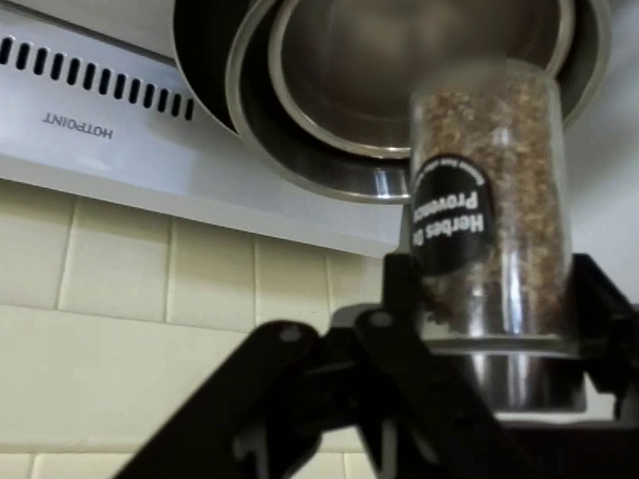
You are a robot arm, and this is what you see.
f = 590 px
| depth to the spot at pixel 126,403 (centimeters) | 47.4 |
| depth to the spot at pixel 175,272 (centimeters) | 56.0 |
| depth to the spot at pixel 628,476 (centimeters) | 8.3 |
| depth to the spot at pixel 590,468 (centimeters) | 8.4 |
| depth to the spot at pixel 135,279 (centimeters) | 53.8 |
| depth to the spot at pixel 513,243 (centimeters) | 14.1 |
